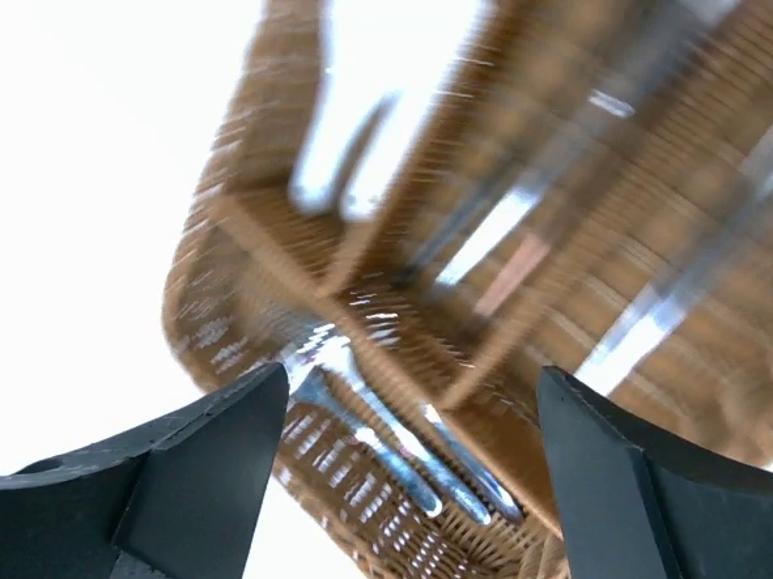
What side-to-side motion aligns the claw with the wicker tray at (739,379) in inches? right: 5.7
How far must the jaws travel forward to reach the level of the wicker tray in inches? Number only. 1.7
